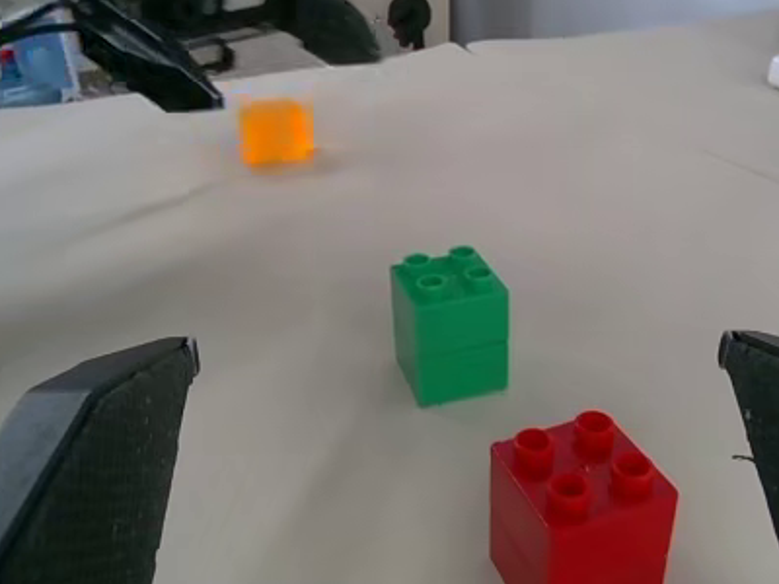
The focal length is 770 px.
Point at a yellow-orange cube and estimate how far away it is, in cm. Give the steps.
Pixel: (275, 131)
Opposite edges: (237, 135), (311, 131)
Apparent size = sqrt((311 - 237)^2 + (135 - 131)^2) = 74 px
Real size: about 4.3 cm
Depth = focal length * real size / apparent size = 770 * 4.3 / 74 = 44.7 cm
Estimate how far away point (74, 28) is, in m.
0.335
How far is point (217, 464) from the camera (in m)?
0.233
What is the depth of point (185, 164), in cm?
46.7
